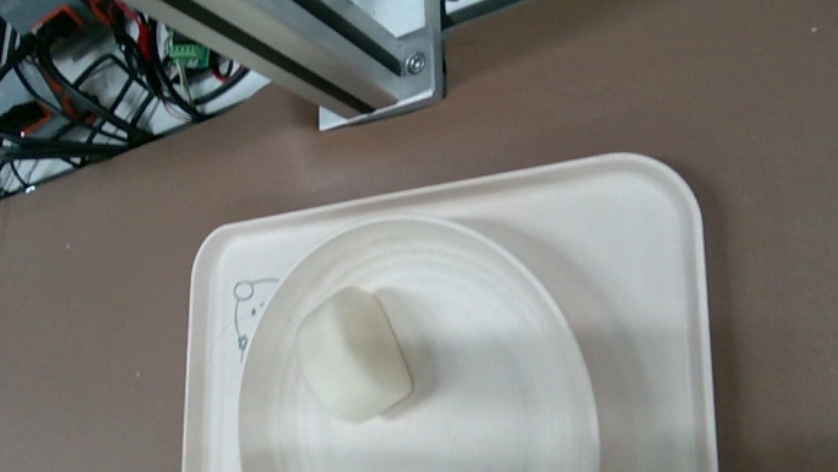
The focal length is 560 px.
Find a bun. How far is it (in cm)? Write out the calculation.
Position in the image: (350, 354)
Opposite edges: (325, 301), (377, 414)
Size in the image = √((377 - 325)² + (414 - 301)²) = 124 px
Actual size ≈ 6.0 cm
Depth = focal length · actual size / size in the image = 560 · 6.0 / 124 = 27.1 cm
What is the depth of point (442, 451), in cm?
26.8
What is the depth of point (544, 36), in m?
0.270
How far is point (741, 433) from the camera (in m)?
0.209
